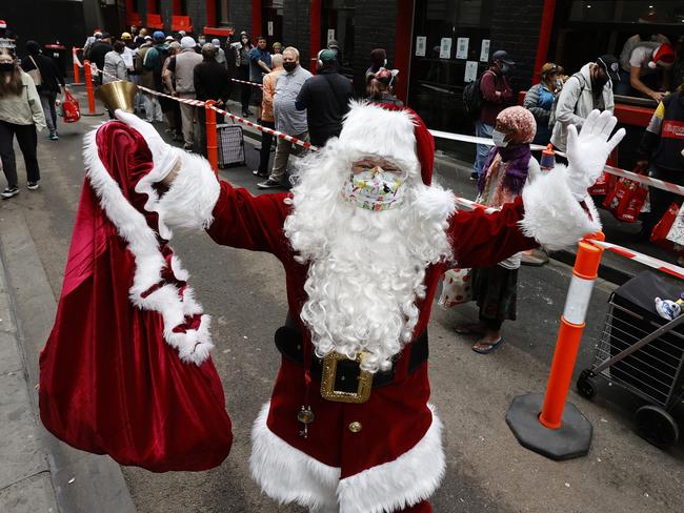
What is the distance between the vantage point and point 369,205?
6.66 feet

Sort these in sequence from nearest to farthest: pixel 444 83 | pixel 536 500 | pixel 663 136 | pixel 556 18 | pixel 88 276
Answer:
pixel 88 276, pixel 536 500, pixel 663 136, pixel 556 18, pixel 444 83

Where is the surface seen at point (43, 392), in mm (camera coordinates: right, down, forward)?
(-993, 453, 1875)

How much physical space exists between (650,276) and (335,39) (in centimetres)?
1097

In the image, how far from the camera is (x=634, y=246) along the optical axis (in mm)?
6500

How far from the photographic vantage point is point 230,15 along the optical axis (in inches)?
654

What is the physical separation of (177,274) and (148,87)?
39.9 feet

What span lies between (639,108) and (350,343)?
733 centimetres

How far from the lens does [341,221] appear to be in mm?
2055

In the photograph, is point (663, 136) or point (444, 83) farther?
point (444, 83)

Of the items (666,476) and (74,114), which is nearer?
(666,476)

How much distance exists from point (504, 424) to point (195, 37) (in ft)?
61.4

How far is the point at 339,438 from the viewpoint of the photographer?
84.2 inches

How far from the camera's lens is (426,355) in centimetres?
226

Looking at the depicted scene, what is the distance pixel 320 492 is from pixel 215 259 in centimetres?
416

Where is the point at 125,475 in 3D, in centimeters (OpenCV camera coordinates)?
(-119, 120, 309)

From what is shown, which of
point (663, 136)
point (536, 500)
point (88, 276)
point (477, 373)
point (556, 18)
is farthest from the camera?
point (556, 18)

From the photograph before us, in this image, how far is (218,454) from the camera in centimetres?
206

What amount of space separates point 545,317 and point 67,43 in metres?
25.2

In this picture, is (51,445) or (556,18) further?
(556,18)

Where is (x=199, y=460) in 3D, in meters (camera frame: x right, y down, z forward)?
(-0.51, 0.73, 2.01)

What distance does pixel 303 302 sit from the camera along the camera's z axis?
214cm

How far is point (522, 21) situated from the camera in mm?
8570
